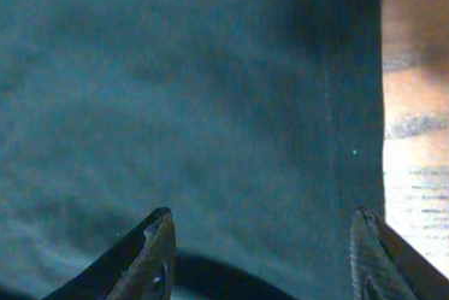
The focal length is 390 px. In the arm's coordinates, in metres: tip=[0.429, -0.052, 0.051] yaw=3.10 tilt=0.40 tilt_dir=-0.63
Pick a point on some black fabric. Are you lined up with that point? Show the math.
Black fabric: at (131, 65)
Going straight down, the gripper lands at: (317, 153)
Offset right in the picture ≈ -0.082 m
Offset up in the picture ≈ 0.031 m
Picture right, in the arm's axes = (cos(yaw), sin(yaw)) = (cos(3.10), sin(3.10)) = (-0.999, 0.042)
Picture up, in the arm's axes = (-sin(yaw), cos(yaw)) = (-0.042, -0.999)
Move = offset right * picture right + offset up * picture up = -0.082 * (-0.999, 0.042) + 0.031 * (-0.042, -0.999) = (0.081, -0.034) m
New position = tip + move = (0.429, -0.052) + (0.081, -0.034) = (0.510, -0.086) m
Length of the move = sqrt(0.081^2 + (-0.034)^2) = 0.088 m
Lined up (within 0.02 m)? 0.088 >= 0.02, so no
